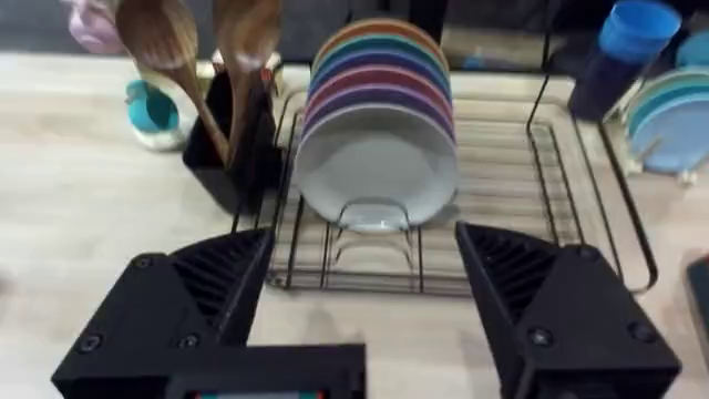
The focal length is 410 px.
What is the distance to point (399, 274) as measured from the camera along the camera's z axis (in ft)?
1.535

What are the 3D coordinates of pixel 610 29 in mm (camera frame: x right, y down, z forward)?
(304, -199, 490)

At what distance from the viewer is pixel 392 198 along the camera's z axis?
0.476 m

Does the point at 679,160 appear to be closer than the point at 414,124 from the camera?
No

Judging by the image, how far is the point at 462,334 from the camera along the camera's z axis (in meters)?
0.433

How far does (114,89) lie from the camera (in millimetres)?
634

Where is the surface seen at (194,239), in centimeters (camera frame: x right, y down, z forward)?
(-19.9, 5.6, 48.9)

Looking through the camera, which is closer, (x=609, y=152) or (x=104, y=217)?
(x=609, y=152)

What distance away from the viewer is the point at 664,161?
535 mm

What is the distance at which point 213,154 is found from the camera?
45.0 centimetres

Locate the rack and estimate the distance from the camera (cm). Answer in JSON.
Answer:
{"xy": [576, 200], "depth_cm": 52.5}

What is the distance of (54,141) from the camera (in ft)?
1.880

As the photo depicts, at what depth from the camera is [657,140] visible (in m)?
0.506

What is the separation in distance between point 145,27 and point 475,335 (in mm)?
458

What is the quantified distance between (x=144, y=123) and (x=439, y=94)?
35.8 centimetres

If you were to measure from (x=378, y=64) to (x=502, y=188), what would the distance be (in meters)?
0.240

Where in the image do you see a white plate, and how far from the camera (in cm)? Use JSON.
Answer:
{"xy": [382, 166], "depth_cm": 44.9}

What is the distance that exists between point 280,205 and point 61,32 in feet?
1.726

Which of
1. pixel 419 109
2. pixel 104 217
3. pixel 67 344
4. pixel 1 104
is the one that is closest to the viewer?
pixel 419 109
